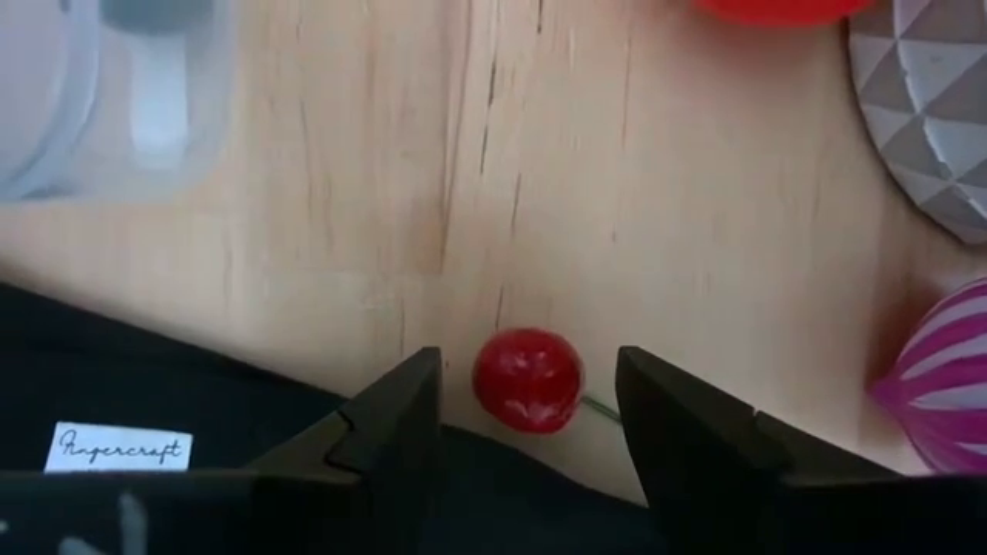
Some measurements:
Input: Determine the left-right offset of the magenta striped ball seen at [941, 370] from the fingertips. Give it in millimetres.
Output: 85 millimetres to the right
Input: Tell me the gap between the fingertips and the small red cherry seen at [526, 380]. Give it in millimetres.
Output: 4 millimetres
